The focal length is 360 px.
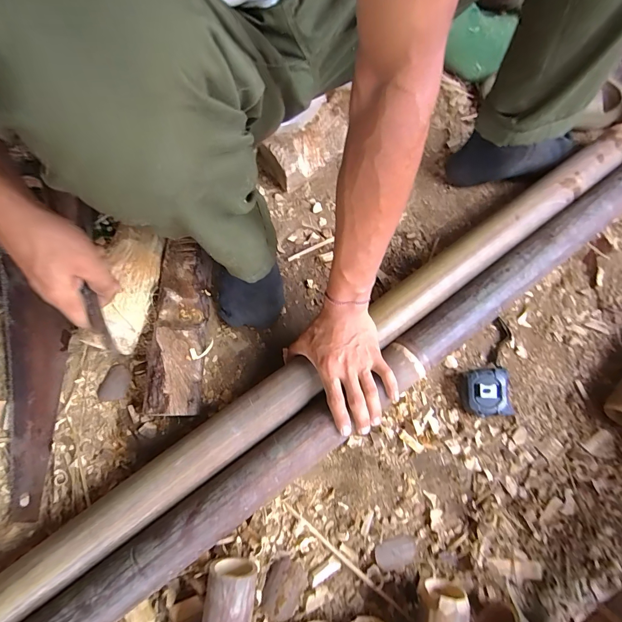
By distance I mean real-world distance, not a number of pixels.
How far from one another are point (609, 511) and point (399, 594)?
30.8 centimetres

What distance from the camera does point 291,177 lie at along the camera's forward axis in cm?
59.3

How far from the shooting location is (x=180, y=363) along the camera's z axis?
0.490 m

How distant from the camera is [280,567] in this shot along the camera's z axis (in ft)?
1.407

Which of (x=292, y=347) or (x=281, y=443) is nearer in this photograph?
(x=281, y=443)

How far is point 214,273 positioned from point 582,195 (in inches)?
22.79

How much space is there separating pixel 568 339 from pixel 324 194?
453 mm

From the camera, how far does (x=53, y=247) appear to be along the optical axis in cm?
32.6

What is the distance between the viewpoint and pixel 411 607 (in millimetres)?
412

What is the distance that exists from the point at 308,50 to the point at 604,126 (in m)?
0.552

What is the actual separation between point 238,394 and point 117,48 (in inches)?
16.81

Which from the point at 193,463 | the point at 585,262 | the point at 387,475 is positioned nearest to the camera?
the point at 193,463

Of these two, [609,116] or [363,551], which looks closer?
[363,551]

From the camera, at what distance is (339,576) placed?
16.91 inches

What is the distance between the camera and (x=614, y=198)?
1.758 feet

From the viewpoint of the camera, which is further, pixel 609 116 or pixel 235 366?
pixel 609 116

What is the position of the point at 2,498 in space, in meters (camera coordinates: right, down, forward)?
(-0.415, 0.255, 0.470)

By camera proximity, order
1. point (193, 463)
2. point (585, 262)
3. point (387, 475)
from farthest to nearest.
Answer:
point (585, 262) > point (387, 475) > point (193, 463)

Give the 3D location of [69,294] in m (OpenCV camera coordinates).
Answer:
(-0.226, -0.013, 0.346)

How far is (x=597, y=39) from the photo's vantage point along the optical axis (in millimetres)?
396

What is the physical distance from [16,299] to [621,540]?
904mm

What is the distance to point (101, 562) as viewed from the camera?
1.279 feet

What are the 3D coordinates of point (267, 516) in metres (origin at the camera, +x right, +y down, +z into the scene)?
(-0.058, 0.279, 0.456)
